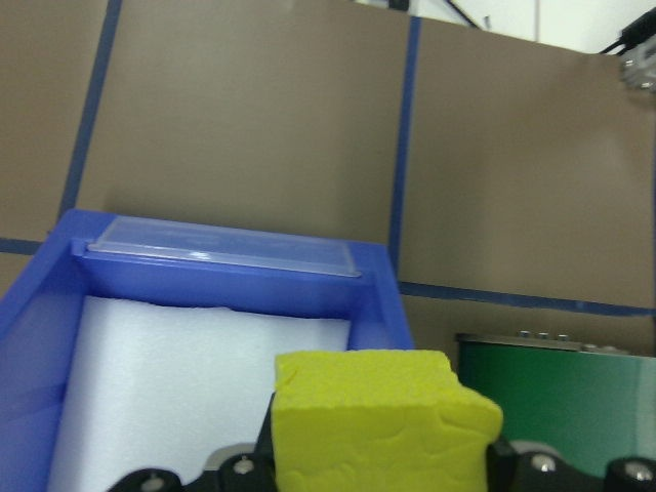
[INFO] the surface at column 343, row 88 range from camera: 417 millimetres
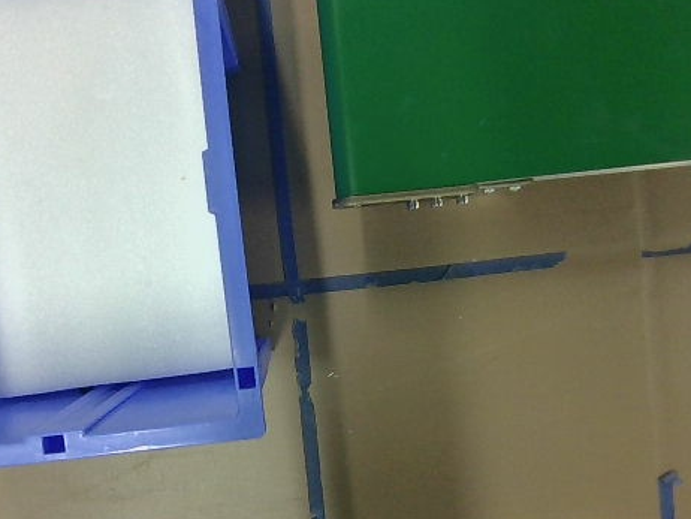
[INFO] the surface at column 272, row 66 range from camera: 460 millimetres
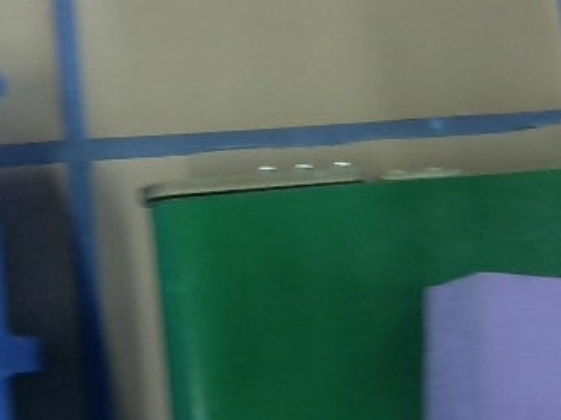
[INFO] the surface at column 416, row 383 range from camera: 285 millimetres
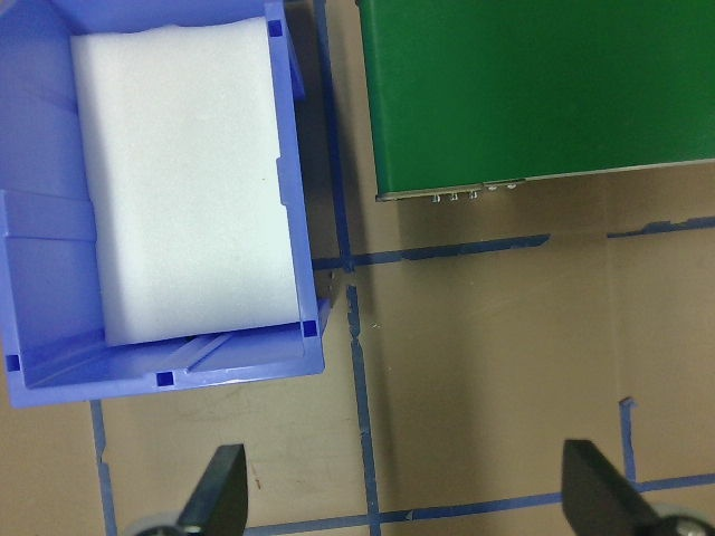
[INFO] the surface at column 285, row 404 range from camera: 470 millimetres
